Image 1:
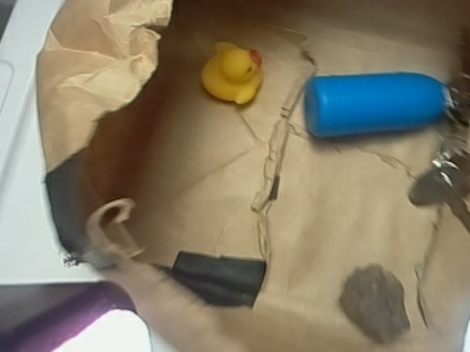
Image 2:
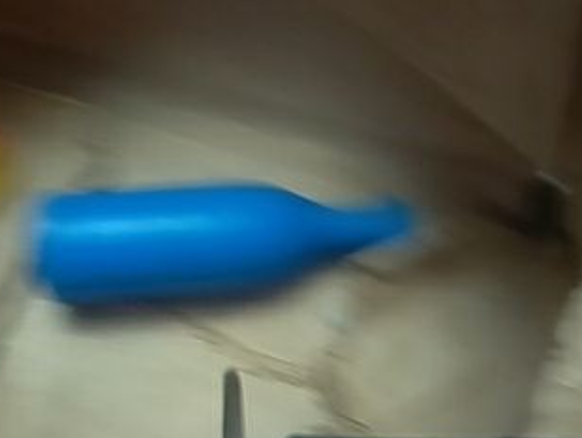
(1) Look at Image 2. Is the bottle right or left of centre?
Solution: left
